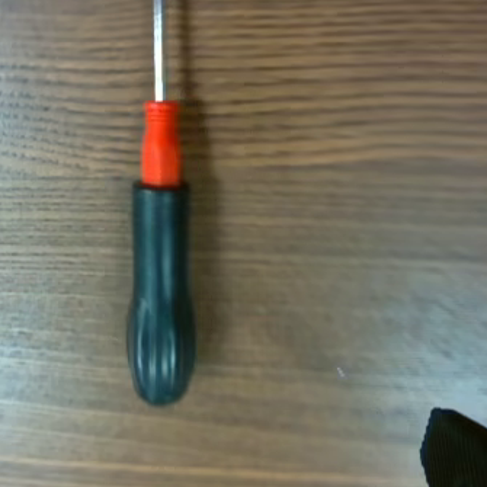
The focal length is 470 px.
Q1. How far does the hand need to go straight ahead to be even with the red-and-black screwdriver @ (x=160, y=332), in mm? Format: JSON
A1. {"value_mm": 54}

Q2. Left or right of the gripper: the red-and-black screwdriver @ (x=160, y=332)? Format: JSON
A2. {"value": "left"}

